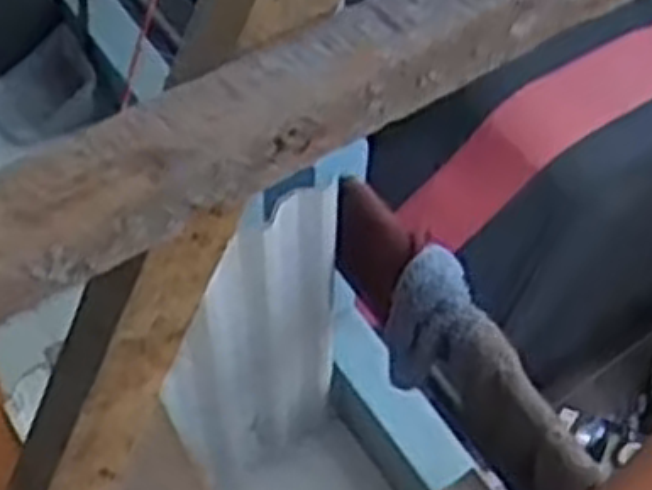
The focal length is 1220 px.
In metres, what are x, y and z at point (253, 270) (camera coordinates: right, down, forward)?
(-0.162, 0.056, 2.713)

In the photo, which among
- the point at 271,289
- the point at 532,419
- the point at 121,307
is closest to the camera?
the point at 121,307

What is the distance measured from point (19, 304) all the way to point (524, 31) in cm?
26.9

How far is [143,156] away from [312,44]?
0.093 m

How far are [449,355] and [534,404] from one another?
21.7 centimetres

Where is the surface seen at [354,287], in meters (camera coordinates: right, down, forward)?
(0.070, 0.103, 2.966)

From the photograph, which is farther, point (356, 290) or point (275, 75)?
point (356, 290)

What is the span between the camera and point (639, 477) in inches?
12.16

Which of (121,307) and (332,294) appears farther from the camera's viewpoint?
(332,294)

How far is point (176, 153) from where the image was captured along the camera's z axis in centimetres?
52.3

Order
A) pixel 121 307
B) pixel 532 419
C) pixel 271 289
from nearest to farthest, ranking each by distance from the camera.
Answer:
1. pixel 121 307
2. pixel 532 419
3. pixel 271 289

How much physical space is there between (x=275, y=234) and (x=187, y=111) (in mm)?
2139

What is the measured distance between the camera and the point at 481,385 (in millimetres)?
2634

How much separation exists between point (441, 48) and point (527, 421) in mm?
2088

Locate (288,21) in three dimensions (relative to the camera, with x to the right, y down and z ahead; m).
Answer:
(-0.017, -0.099, 0.543)

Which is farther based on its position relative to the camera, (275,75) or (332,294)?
(332,294)

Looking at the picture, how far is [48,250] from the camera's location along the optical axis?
51.2cm

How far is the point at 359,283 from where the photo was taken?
2956 millimetres

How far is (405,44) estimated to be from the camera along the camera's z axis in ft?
1.818

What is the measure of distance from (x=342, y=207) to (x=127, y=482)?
4.594 ft

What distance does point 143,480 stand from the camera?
1.336 m

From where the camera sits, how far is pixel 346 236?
9.293 feet

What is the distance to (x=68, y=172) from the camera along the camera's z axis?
50.7 centimetres
